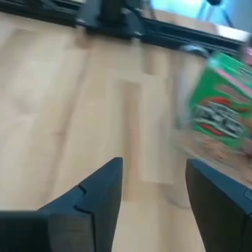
Does the green-topped box at x=234, y=105 sit on the left-hand side of the gripper in this picture? Return a boolean.
false
how far forward along the approach axis is the green-topped box at x=234, y=105 relative to the finger tips
[inches]
Looking down the gripper's axis, the fingertips are behind the green-topped box at x=234, y=105 by 4.9in.
